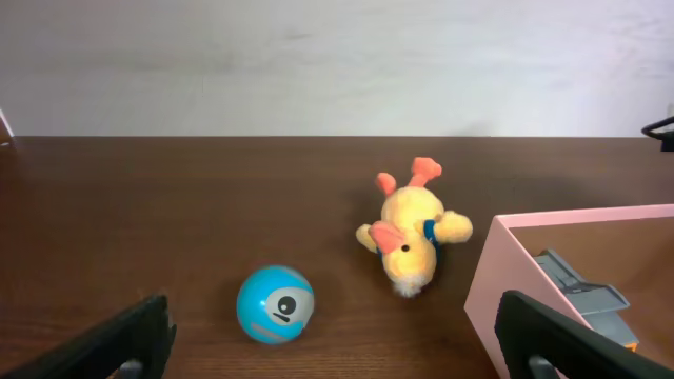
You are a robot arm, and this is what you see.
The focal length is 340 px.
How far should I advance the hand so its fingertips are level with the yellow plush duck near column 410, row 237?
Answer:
19.2 cm
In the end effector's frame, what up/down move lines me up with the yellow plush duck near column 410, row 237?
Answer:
Down: 10.4 cm
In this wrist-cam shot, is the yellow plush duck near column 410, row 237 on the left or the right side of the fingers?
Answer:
Right
